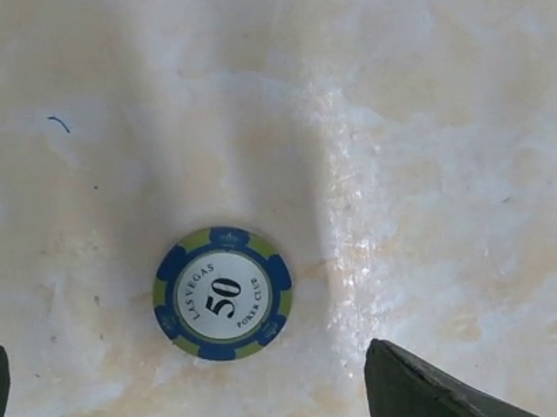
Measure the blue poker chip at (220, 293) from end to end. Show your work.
True span: about 4.0 cm
Edges: (153, 293), (290, 293)
Span in pixels = 290 - 153 = 137 px
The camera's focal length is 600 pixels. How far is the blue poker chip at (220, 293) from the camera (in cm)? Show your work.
Distance from the camera = focal length * true span / span in pixels = 600 * 4.0 / 137 = 17.5 cm
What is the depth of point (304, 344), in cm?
17.7
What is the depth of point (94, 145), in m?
0.159
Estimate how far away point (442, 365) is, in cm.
18.1
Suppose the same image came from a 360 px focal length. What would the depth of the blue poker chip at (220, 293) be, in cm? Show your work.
Distance from the camera = focal length * true span / span in pixels = 360 * 4.0 / 137 = 10.5 cm
